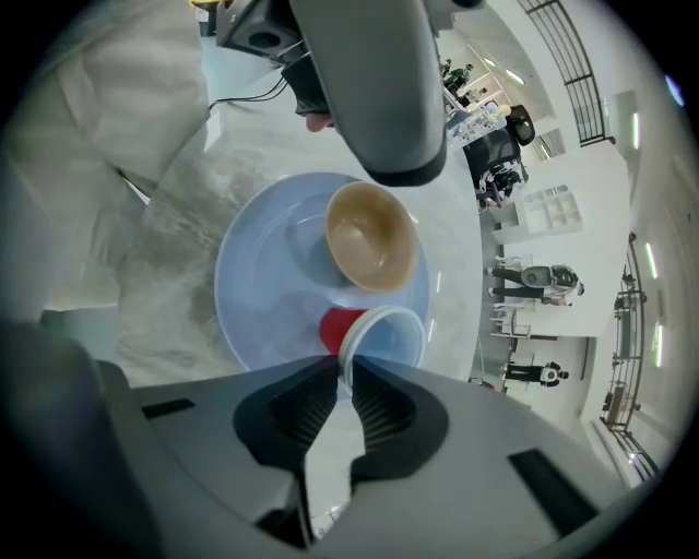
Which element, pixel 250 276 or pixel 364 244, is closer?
pixel 250 276

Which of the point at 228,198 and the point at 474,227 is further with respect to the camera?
the point at 474,227

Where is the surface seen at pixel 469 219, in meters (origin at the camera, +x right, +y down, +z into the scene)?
(0.351, -0.160, 0.398)

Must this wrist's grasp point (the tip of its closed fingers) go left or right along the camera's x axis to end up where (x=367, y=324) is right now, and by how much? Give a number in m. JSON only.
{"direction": "right", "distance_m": 0.020}

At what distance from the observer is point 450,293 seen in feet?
0.999

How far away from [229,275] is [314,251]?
0.281ft

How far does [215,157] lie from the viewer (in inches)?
5.28

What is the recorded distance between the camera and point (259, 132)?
0.519 ft

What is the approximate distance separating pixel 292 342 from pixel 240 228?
11.7cm

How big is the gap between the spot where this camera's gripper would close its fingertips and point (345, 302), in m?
0.081

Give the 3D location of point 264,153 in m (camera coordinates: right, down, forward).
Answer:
(-0.101, -0.150, 0.162)

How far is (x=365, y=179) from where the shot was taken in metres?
0.228

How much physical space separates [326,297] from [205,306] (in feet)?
0.397

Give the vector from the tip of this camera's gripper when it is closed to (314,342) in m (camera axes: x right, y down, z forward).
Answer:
(-0.027, 0.016, 0.055)

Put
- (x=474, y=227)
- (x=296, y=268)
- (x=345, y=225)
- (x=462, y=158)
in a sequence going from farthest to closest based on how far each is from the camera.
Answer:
1. (x=462, y=158)
2. (x=474, y=227)
3. (x=345, y=225)
4. (x=296, y=268)

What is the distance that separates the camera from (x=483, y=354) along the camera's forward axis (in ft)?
6.863

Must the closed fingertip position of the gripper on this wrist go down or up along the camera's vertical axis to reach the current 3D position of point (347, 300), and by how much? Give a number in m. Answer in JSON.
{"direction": "up", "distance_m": 0.024}

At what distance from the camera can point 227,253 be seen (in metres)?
0.120

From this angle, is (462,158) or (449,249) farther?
(462,158)

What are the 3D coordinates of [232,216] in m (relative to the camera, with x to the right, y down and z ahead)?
(-0.118, -0.060, 0.144)

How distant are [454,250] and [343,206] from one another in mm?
296

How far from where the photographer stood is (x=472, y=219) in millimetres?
410

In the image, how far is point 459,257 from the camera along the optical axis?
338 millimetres

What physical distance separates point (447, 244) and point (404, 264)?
0.211 metres

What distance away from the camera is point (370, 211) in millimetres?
184

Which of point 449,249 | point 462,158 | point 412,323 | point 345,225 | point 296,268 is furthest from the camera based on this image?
point 462,158

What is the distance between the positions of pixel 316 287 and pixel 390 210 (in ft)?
0.398
